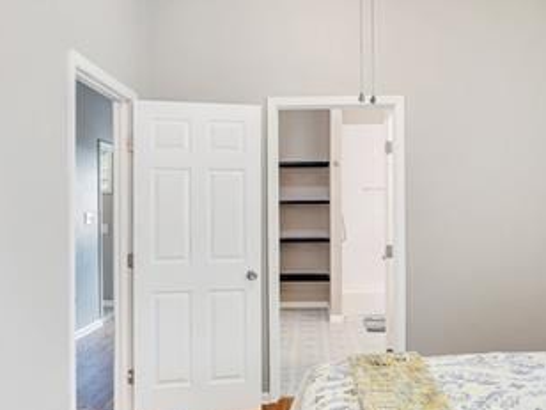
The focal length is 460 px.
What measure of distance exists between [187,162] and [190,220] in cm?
38

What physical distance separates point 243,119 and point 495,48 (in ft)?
6.08

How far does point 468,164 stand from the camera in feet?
10.5

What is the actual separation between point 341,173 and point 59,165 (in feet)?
13.0

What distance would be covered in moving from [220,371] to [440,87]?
247 cm

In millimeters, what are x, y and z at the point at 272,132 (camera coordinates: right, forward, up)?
(4, 3271, 518)

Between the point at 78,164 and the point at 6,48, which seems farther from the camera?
the point at 78,164

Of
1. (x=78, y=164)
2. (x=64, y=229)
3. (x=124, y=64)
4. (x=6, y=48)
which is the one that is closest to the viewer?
(x=6, y=48)

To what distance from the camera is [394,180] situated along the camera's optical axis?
3223 millimetres

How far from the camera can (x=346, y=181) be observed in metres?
6.04

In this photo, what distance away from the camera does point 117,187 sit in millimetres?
3057

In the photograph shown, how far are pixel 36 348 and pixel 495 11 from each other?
3.43 m

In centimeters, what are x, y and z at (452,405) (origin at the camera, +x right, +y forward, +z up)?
(62, 154, -68)

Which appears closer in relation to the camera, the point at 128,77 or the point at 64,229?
the point at 64,229

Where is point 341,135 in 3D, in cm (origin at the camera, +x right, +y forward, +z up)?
(87, 573, 87)

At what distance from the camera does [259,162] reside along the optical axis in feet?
10.3

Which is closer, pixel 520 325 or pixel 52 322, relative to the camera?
pixel 52 322

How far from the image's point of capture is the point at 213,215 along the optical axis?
3061 mm

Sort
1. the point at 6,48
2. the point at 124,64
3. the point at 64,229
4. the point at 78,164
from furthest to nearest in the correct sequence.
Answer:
the point at 78,164 → the point at 124,64 → the point at 64,229 → the point at 6,48

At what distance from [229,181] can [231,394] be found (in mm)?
1397

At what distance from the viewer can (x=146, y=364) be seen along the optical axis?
9.74ft

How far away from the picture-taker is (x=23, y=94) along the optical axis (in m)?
1.90

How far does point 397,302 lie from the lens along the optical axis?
318cm
